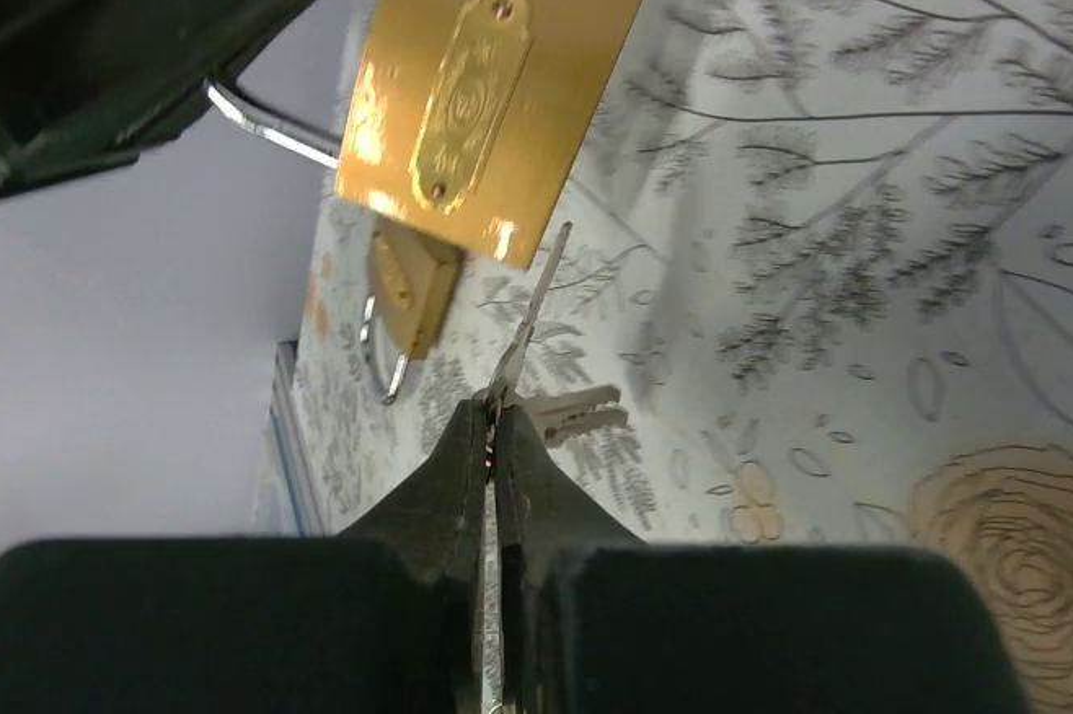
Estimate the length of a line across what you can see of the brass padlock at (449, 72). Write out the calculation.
Actual size ~ 4.9 cm
Opposite edges: (367, 40), (585, 126)
Apparent size = sqrt((585 - 367)**2 + (126 - 40)**2) = 234 px
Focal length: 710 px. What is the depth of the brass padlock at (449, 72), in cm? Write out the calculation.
Depth = focal length * actual size / apparent size = 710 * 4.9 / 234 = 14.9 cm
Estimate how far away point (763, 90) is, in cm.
14.0
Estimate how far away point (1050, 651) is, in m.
0.099
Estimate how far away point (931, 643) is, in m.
0.031
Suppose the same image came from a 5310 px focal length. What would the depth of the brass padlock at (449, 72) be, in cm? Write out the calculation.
Depth = focal length * actual size / apparent size = 5310 * 4.9 / 234 = 111.2 cm
